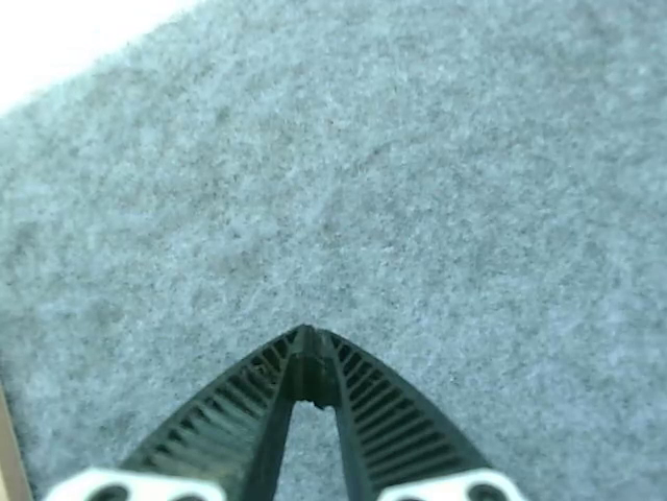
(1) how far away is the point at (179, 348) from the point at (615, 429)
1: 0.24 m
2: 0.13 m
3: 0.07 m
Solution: 2
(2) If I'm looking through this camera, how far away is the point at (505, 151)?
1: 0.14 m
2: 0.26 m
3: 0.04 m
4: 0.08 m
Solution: 1
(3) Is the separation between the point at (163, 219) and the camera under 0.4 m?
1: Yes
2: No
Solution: 1
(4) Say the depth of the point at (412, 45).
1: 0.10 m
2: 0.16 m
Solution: 2
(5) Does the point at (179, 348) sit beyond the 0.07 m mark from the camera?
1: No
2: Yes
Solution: 2
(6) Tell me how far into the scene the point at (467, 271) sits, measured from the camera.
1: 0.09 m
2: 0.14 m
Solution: 2
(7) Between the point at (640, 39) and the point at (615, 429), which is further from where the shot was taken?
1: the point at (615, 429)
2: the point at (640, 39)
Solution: 2
